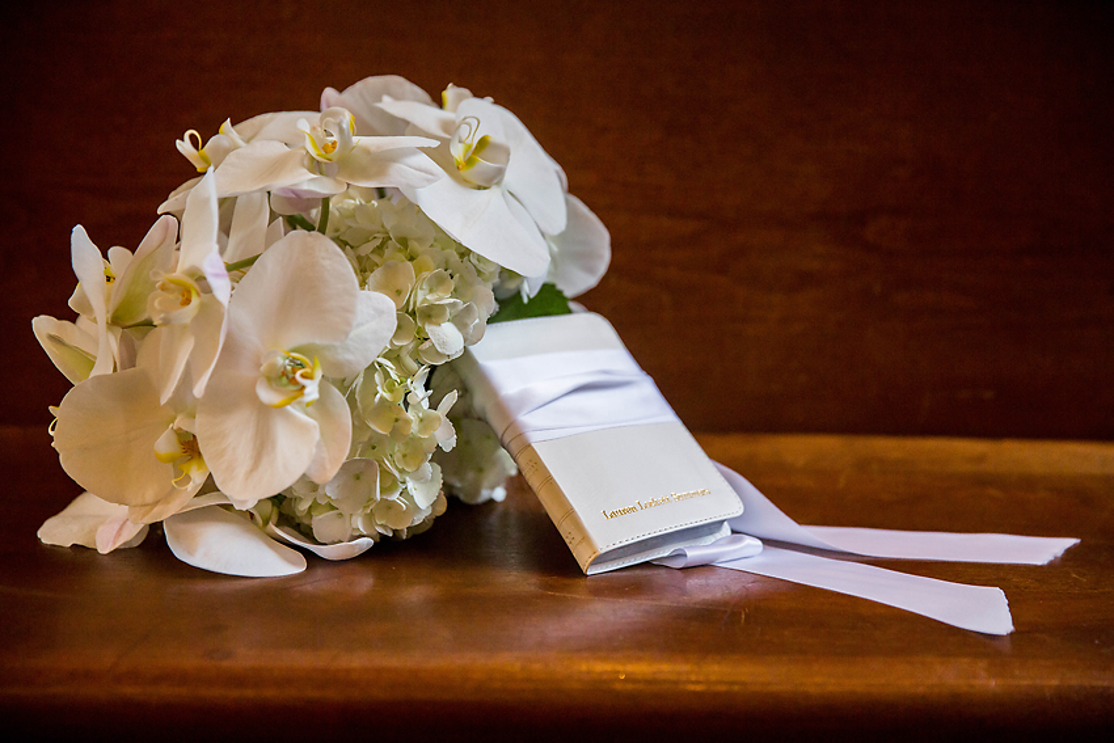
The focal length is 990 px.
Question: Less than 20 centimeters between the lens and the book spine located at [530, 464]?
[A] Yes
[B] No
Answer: B

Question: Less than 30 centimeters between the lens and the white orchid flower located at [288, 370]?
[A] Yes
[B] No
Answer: B

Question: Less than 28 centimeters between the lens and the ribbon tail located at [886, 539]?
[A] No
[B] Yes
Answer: A

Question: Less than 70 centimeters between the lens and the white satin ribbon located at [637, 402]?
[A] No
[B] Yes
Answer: B

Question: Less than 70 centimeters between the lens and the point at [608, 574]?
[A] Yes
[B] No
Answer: A

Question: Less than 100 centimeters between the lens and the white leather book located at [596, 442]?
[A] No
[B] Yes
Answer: B

